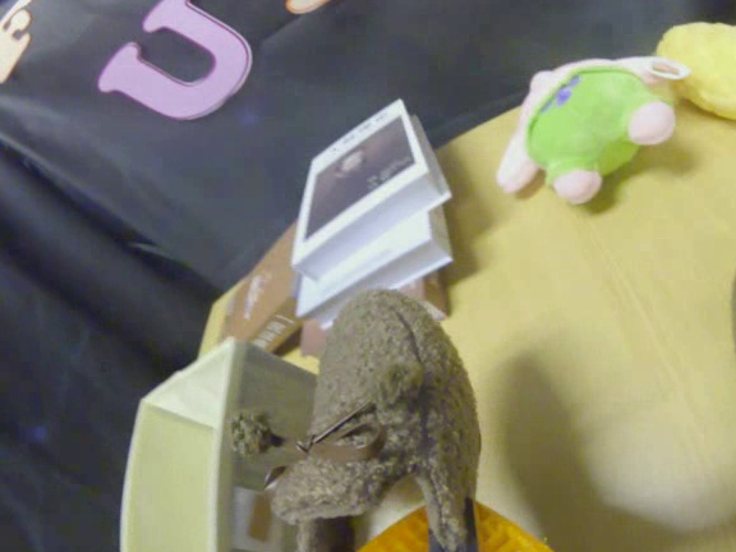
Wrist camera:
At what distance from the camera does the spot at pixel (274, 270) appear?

55 cm

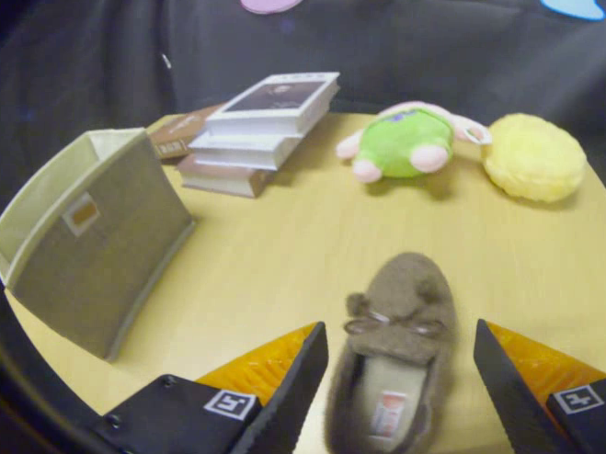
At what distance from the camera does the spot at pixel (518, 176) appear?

33 cm

